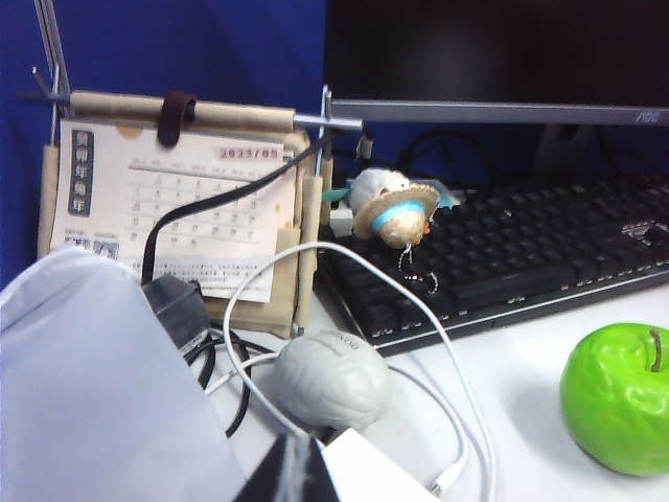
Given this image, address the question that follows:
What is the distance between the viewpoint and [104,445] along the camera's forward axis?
0.658 feet

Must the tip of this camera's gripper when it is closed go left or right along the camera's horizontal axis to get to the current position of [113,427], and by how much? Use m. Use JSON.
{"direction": "left", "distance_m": 0.091}

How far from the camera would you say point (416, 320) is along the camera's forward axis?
1.126 ft

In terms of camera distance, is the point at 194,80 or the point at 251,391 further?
the point at 194,80

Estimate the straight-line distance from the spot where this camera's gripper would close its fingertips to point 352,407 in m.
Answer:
0.164

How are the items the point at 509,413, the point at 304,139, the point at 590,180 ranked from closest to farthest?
1. the point at 509,413
2. the point at 304,139
3. the point at 590,180

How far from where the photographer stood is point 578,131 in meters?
0.526

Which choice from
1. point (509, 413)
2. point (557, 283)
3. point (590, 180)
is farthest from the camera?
point (590, 180)

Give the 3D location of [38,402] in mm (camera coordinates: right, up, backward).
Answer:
(-140, -69, -218)

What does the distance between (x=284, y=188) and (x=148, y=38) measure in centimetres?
26.2

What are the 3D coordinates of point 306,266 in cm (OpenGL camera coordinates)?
(-2.6, -1.0, -34.0)

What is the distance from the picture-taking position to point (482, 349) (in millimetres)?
359

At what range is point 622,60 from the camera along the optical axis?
41.9cm

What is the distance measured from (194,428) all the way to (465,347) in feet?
0.710

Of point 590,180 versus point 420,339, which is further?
point 590,180

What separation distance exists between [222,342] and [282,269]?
0.067 metres

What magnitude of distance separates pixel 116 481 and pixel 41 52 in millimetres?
401

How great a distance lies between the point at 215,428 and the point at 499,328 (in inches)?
9.84

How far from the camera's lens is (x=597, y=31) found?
402mm

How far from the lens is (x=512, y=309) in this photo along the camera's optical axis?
0.373m

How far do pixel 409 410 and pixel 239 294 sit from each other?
141mm

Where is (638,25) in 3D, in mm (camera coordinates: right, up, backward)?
(252, 194, -406)

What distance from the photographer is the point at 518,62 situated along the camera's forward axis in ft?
1.313

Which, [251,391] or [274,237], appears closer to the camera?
[251,391]

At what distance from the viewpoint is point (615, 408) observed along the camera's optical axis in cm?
24.8

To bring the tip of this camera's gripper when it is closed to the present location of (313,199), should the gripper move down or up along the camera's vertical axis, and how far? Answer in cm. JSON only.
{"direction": "up", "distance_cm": 7.6}

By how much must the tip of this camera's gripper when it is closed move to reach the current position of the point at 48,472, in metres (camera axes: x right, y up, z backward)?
(-0.107, -0.049, -0.093)
